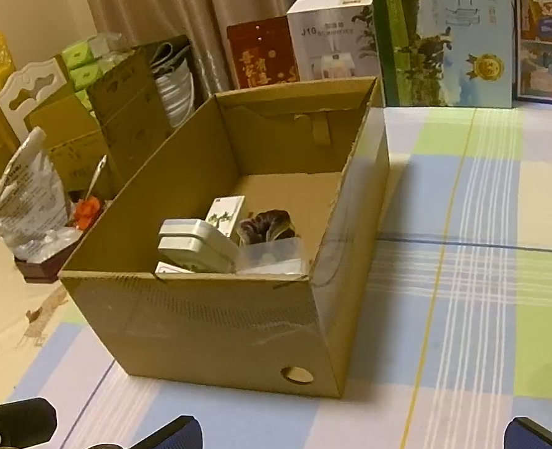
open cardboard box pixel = <206, 320>
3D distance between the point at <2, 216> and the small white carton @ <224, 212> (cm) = 88.6
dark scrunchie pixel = <265, 228>
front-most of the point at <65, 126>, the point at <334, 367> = point at <334, 367>
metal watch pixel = Not visible
